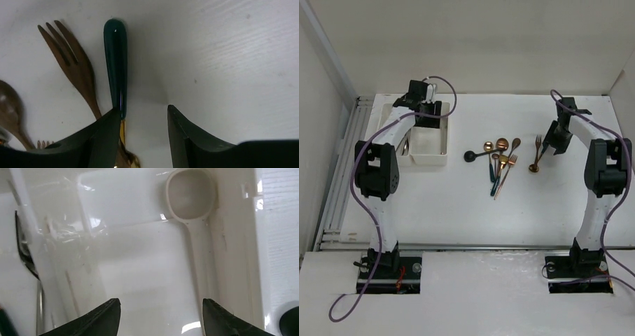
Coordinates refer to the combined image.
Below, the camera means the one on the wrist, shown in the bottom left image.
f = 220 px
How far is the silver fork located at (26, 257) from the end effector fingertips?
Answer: 15.4cm
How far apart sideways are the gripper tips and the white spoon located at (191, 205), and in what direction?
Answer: right: 3.0cm
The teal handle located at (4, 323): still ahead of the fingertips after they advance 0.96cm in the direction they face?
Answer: yes
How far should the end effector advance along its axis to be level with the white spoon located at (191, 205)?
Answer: 11.0cm
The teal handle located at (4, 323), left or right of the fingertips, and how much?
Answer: left: 16.5cm
